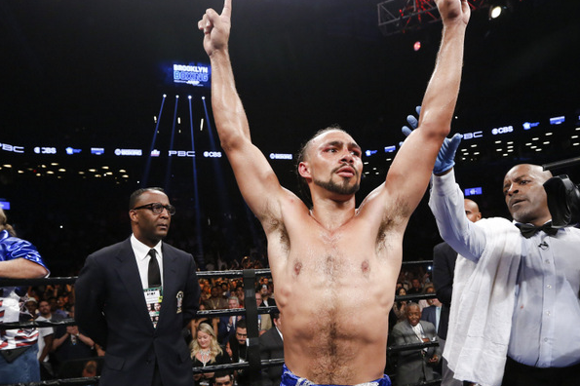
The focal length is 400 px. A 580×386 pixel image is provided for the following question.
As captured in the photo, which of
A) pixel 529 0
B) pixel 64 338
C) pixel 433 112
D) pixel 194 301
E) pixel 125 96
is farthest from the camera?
pixel 125 96

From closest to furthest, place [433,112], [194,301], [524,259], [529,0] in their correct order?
1. [433,112]
2. [524,259]
3. [194,301]
4. [529,0]

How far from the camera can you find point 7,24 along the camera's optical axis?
13700mm

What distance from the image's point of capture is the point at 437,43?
15431 millimetres

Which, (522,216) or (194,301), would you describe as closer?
(522,216)

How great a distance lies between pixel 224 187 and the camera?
19.4m

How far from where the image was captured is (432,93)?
1.49 metres

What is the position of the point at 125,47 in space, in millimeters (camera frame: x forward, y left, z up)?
(17359, 6999, 6213)

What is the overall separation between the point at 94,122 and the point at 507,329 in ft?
64.7

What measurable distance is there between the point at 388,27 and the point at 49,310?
912 cm

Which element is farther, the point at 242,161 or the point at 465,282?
the point at 465,282

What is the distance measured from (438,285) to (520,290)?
1.38 meters

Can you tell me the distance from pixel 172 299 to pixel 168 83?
18.2m

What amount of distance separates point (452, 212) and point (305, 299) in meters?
0.84

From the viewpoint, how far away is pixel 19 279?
2.53 m

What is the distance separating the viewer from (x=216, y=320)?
17.7 ft

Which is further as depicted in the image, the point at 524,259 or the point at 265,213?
the point at 524,259

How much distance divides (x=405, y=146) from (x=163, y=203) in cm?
162

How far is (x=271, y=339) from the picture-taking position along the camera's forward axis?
4053mm

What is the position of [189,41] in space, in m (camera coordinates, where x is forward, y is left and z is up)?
(18.11, 4.47, 6.79)

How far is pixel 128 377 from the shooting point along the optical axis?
211cm

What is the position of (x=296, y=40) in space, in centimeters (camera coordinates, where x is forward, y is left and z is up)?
(1845, -34, 705)

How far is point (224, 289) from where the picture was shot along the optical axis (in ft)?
27.4
